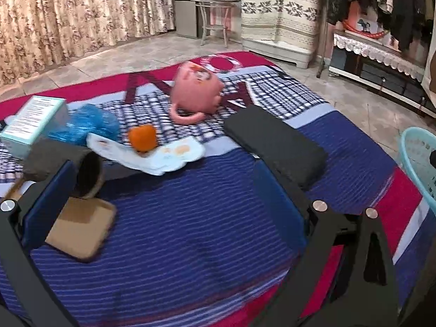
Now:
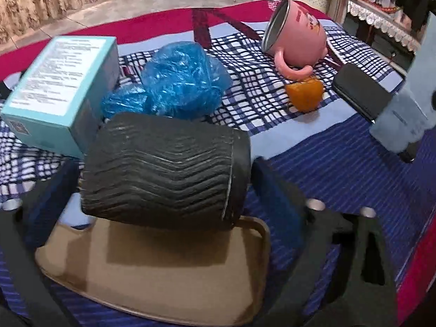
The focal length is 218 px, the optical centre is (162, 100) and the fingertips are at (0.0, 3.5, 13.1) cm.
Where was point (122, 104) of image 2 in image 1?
[55, 136]
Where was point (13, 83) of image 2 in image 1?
[9, 121]
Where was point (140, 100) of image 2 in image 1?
[64, 135]
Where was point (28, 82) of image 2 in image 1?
[14, 121]
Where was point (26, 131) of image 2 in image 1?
[11, 146]
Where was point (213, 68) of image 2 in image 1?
[104, 119]
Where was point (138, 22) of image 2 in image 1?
[92, 84]
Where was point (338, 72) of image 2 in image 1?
[234, 115]
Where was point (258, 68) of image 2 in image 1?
[156, 117]
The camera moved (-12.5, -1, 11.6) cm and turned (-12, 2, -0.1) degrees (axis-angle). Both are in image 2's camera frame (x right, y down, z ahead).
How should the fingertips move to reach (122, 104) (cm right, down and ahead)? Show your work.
Same point in image 1: (55, 136)
Lens distortion: too large to triangulate
Depth ≈ 14.9 cm
Right of the camera = (x - centre x) * depth / focal length = (122 - 162) * 14.9 / 218 = -2.7 cm
Down from the camera = (y - centre y) * depth / focal length = (104 - 100) * 14.9 / 218 = 0.3 cm
From the fingertips = (right, down, depth) - fingertips = (-2.7, 0.3, 14.9) - (0.0, 3.5, 13.1) = (-2.7, -3.2, 1.8) cm
Between the fingers? no
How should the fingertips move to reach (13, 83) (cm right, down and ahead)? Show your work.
Same point in image 1: (9, 121)
Lens distortion: too large to triangulate
Depth ≈ 22.1 cm
Right of the camera ≈ -18.4 cm
Down from the camera ≈ -2.1 cm
From the fingertips = (right, down, depth) - fingertips = (-18.4, -2.1, 22.1) - (0.0, 3.5, 13.1) = (-18.4, -5.6, 9.0) cm
Between the fingers? no
